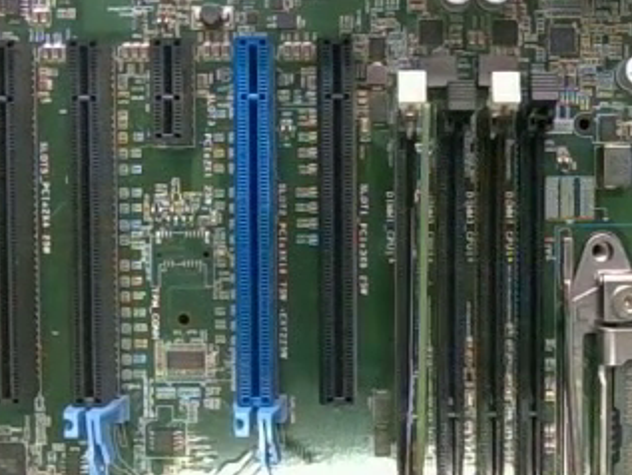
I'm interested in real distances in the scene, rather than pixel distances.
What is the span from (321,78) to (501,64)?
4.6 cm

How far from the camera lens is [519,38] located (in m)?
0.198

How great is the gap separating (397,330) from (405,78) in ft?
0.210

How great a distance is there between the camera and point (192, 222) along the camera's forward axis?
20.6 cm

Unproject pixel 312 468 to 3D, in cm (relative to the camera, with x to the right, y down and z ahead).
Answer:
(-0.1, 6.0, 20.6)

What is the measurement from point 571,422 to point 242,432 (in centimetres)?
8.3

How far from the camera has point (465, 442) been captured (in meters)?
0.201

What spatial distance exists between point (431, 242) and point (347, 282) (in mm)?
24

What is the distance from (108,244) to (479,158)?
0.320ft

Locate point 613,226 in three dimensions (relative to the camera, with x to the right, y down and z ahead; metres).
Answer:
(0.077, -0.003, 0.198)

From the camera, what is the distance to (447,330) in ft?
0.656

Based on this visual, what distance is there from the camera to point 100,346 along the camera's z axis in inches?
8.10

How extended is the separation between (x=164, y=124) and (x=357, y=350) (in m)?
0.075

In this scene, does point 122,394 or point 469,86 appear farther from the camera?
point 122,394

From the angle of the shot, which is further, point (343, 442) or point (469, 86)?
point (343, 442)

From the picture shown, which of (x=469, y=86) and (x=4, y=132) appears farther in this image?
(x=4, y=132)

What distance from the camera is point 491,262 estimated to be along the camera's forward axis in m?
0.199

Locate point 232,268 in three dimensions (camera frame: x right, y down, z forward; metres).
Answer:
(-0.021, 0.008, 0.205)

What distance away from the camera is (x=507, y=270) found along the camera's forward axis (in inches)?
7.83

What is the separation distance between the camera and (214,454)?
0.208m

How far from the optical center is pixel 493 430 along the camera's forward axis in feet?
0.658
